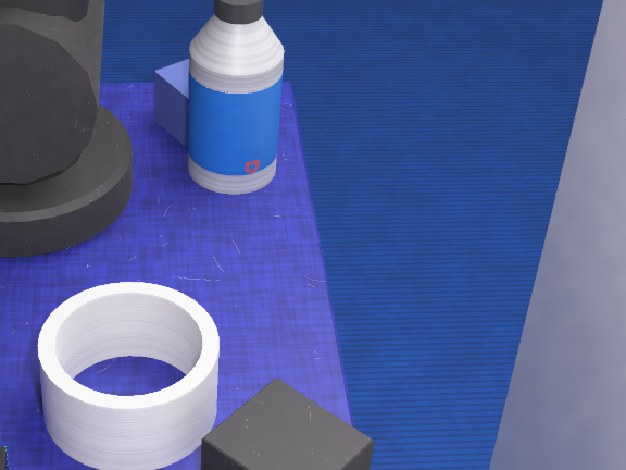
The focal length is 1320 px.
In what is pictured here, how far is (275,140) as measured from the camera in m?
0.853

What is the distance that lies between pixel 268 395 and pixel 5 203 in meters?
0.220

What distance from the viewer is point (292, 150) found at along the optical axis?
35.36 inches

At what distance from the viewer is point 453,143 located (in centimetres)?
206.2

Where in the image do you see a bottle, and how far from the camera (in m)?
(235,94), 0.807 m

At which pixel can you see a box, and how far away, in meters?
(285,461), 0.630 meters

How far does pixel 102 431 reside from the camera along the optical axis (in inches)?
25.73

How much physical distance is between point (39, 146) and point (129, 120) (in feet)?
0.539

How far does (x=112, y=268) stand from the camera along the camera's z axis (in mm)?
793

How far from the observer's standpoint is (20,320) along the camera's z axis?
29.61 inches

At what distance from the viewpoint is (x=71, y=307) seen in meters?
0.694

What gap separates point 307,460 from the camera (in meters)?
0.632

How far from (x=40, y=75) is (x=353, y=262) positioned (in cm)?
112.8

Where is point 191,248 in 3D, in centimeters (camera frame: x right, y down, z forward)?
(-7.5, 0.8, 81.2)

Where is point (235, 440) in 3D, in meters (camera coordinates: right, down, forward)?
(-0.038, 0.099, 0.639)
